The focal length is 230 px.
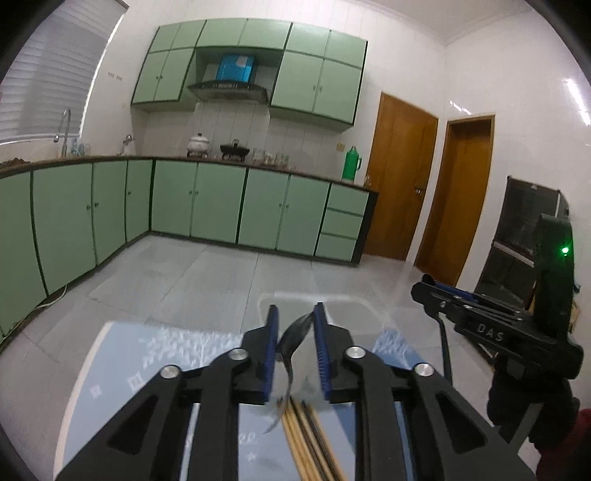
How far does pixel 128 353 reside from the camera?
23.3 cm

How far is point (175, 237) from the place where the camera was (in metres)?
2.01

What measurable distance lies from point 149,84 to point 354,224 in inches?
100.60

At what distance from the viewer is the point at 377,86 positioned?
2.01 m

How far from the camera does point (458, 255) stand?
2.02 m

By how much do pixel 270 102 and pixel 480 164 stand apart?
2.25m

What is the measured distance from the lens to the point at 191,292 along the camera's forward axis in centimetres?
127.0

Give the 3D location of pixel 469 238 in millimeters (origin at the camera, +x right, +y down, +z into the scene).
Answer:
(1834, -138, 1874)

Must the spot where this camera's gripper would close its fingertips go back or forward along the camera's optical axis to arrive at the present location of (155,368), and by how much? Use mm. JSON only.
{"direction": "forward", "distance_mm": 101}

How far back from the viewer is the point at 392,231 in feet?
8.75

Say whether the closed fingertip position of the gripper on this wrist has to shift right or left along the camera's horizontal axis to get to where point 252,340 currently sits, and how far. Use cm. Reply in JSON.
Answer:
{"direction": "left", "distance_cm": 1.9}

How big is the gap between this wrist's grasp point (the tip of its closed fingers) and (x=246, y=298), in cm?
128.5

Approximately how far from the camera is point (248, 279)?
1573 mm

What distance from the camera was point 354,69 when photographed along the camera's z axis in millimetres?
1578

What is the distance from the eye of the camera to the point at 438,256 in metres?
2.42

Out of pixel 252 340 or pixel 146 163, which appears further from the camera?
pixel 146 163

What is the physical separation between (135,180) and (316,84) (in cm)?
177.6

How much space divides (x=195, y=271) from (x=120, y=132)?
1.73 m

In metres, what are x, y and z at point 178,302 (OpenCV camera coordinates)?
(-0.660, 0.290, 1.139)

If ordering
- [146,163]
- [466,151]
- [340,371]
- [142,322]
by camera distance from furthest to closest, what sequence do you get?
[466,151] → [146,163] → [142,322] → [340,371]

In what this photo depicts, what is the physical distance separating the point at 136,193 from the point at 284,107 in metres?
1.49

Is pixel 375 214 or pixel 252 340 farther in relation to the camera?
pixel 375 214

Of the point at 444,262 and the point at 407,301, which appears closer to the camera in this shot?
the point at 407,301

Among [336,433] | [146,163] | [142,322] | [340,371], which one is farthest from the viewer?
[146,163]

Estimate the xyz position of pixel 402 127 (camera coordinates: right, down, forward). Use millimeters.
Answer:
(1278, -1482, 2208)

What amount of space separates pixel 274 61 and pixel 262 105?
0.53m

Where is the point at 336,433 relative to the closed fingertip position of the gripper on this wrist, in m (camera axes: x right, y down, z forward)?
(0.049, 0.183, 0.073)
